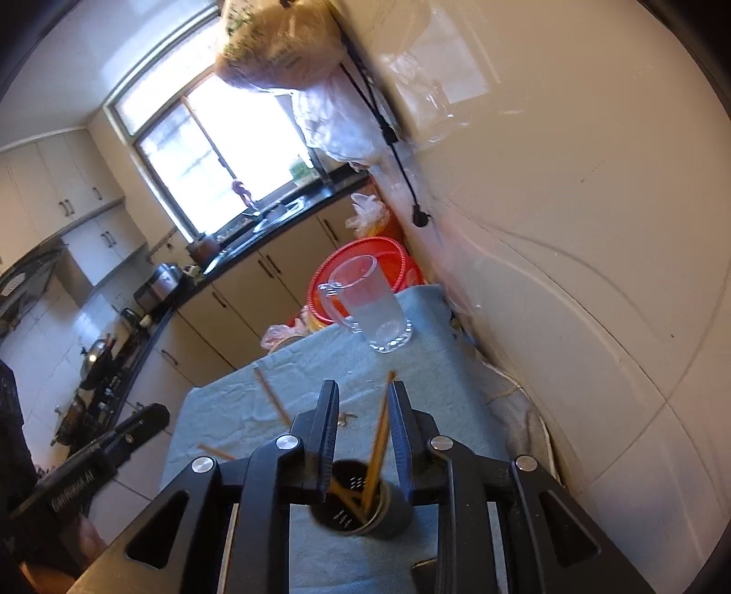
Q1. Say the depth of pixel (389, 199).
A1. approximately 1093 mm

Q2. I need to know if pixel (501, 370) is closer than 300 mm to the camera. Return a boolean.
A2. false

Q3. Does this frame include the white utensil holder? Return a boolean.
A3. false

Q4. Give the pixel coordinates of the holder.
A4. (360, 507)

